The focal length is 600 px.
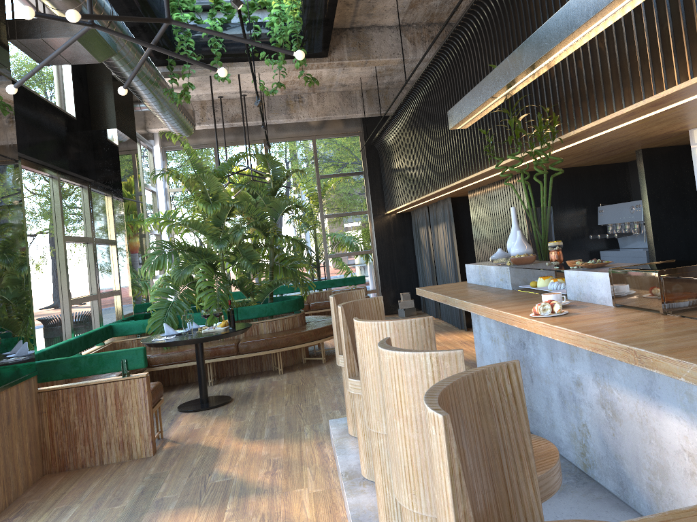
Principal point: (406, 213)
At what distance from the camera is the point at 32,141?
5730 millimetres

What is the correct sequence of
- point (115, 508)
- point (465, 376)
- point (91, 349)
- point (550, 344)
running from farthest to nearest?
1. point (91, 349)
2. point (115, 508)
3. point (550, 344)
4. point (465, 376)

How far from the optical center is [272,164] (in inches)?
343

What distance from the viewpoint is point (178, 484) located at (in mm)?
4037

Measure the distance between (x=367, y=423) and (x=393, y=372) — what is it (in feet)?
3.15

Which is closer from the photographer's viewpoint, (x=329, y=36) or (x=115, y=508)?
(x=115, y=508)

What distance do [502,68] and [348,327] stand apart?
1.81 meters

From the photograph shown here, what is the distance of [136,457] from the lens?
15.4 ft

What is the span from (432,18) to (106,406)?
6156mm

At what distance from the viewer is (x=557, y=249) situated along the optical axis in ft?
11.9

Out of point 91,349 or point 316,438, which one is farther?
point 91,349

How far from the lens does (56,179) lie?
21.4 feet

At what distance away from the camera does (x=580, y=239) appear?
6.45 meters

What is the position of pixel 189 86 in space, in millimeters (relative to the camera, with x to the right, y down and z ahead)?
(-2559, -1490, 7133)

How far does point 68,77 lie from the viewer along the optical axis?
699 centimetres

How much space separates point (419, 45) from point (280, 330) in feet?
14.2

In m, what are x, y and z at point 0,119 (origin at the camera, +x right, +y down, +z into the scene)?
(-3.00, -0.69, 4.46)

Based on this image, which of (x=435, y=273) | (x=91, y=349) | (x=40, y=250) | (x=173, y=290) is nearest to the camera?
(x=40, y=250)

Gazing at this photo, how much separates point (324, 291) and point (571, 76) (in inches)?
344

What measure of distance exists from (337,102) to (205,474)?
8.40 m

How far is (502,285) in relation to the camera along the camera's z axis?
4.08 metres

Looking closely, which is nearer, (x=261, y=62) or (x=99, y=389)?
(x=99, y=389)

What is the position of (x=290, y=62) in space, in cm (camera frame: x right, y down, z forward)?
(-155, -203, 812)
